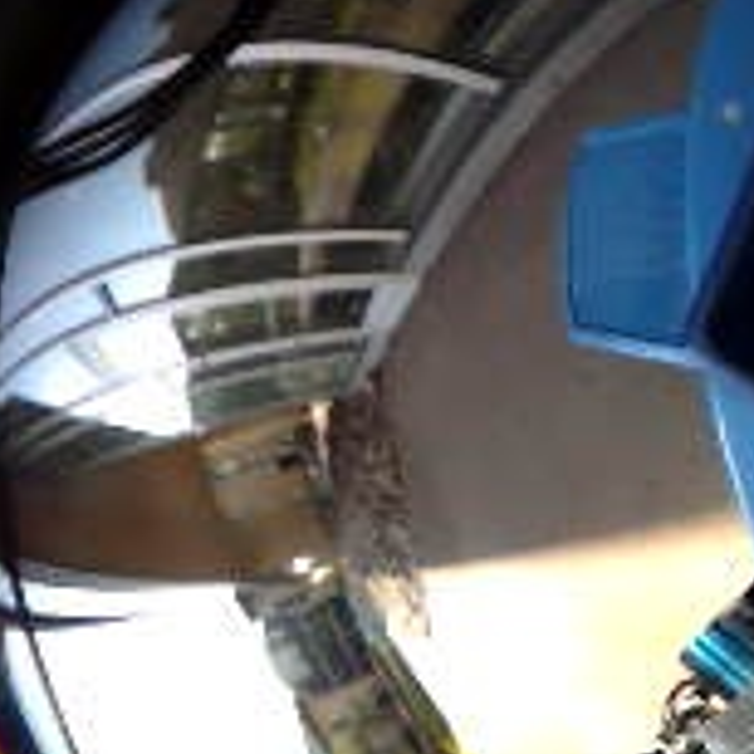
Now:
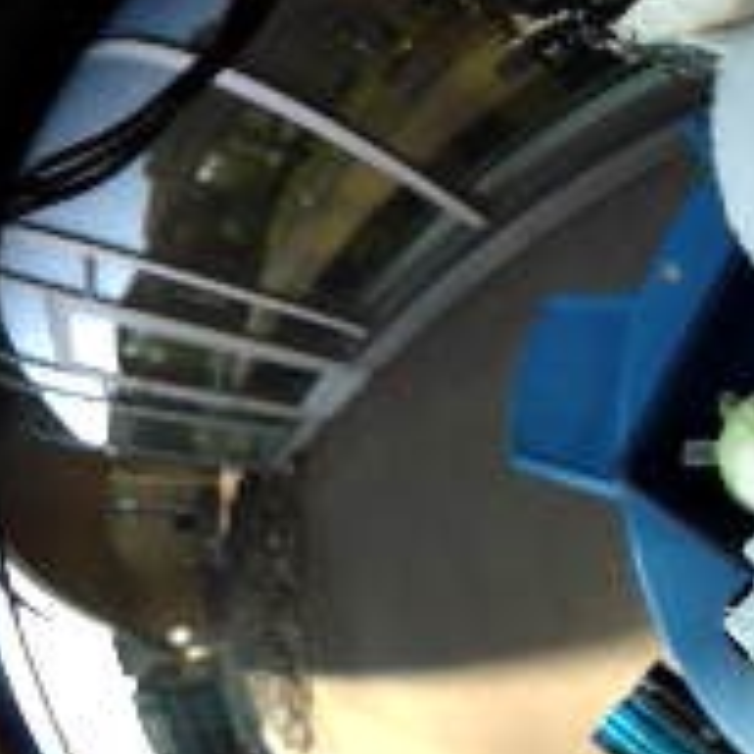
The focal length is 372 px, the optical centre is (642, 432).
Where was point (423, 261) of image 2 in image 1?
[448, 144]
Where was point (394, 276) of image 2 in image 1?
[421, 169]
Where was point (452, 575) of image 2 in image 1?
[537, 460]
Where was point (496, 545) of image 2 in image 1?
[576, 426]
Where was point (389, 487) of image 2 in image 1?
[464, 382]
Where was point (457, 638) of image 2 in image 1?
[549, 521]
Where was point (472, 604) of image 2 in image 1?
[559, 486]
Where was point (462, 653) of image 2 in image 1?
[555, 534]
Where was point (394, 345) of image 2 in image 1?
[439, 237]
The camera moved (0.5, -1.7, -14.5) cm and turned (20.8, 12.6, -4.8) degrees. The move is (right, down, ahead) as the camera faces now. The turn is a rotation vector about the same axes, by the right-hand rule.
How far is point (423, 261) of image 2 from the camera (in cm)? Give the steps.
In image 1: (448, 144)
Lens distortion: too large to triangulate
Estimated depth ≈ 163.5 cm
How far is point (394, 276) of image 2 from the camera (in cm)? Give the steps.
In image 1: (421, 169)
Lens distortion: too large to triangulate
Estimated depth ≈ 172.7 cm
